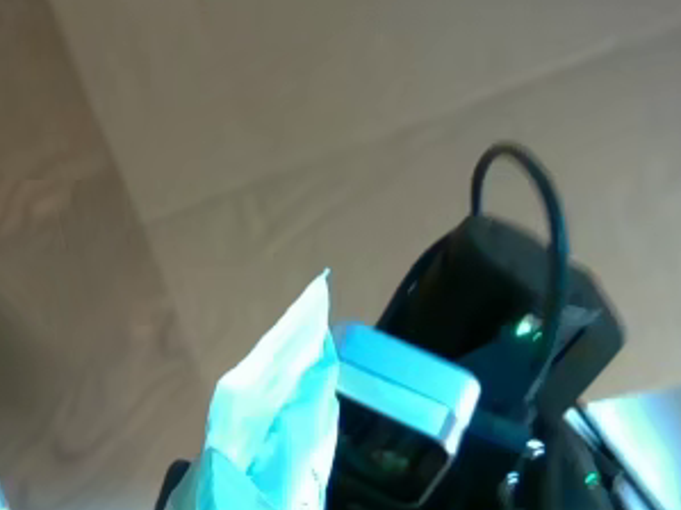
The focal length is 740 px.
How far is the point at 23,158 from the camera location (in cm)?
70.6

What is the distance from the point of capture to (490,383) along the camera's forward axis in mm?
265

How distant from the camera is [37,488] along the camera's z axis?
55.4cm

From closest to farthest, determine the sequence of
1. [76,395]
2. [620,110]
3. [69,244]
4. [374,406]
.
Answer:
[374,406], [76,395], [69,244], [620,110]

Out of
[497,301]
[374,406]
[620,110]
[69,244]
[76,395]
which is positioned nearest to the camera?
[374,406]

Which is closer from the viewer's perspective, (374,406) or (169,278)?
(374,406)

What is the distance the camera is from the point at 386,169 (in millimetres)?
932

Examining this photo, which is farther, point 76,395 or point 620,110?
point 620,110

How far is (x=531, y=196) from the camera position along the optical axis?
92.2 cm

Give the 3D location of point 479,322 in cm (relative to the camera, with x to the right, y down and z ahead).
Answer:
(4.7, 2.4, 26.9)

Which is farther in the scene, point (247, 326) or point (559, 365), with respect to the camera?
point (247, 326)

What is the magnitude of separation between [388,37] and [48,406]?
566 mm

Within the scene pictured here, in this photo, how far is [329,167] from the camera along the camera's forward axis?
3.067 feet

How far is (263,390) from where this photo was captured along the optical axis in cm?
10.3

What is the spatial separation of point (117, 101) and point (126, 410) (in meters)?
0.406

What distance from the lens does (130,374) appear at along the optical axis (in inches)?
31.03

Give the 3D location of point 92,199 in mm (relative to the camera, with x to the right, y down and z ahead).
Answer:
(-290, -66, 838)

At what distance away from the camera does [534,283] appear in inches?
10.65

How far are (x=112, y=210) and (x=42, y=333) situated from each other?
0.276m

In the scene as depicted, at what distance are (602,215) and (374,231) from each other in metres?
0.260

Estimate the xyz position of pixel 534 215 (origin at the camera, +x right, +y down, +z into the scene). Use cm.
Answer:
(22.0, -4.5, 92.5)

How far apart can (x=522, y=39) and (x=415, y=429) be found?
0.780m

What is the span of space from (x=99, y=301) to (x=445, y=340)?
577 millimetres
